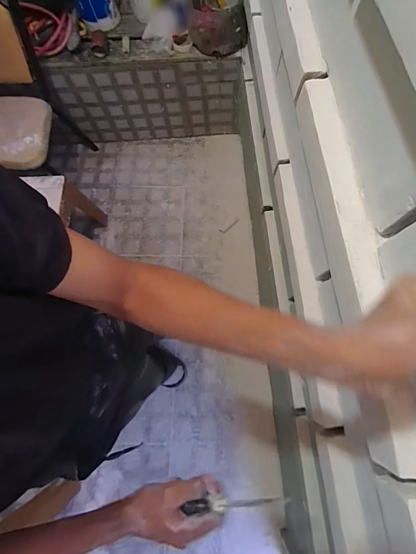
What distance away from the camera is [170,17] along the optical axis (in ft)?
3.609

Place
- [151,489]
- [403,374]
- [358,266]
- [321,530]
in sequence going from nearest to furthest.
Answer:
[403,374] → [358,266] → [151,489] → [321,530]

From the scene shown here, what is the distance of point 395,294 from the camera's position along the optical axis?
9.86 inches

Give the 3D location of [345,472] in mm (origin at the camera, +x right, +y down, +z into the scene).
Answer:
(246, 330, 601)

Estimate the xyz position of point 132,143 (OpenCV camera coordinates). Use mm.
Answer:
(-433, -787, 1659)

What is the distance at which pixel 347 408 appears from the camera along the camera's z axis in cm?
62.8

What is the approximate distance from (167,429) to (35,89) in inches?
59.85

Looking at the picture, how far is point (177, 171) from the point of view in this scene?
1631 mm

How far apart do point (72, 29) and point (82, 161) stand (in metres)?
0.653

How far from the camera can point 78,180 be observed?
163.1 centimetres

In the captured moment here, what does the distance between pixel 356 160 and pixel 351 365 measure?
13.62 inches

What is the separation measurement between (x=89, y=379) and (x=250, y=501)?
1.171 meters

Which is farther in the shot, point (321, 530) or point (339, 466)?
point (321, 530)

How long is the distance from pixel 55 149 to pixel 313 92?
1.609 m

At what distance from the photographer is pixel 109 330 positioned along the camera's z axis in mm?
531

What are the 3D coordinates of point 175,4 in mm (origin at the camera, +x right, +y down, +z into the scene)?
(-137, -1127, 1072)

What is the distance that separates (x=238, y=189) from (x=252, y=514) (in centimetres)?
139.5

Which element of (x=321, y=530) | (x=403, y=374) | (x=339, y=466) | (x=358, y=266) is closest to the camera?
(x=403, y=374)

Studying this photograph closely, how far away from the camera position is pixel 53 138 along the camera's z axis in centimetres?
161.9

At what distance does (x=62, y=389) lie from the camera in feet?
1.444

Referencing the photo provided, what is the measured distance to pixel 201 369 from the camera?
1.465 meters

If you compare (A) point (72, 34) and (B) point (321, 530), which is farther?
(A) point (72, 34)

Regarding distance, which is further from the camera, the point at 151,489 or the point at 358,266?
the point at 151,489
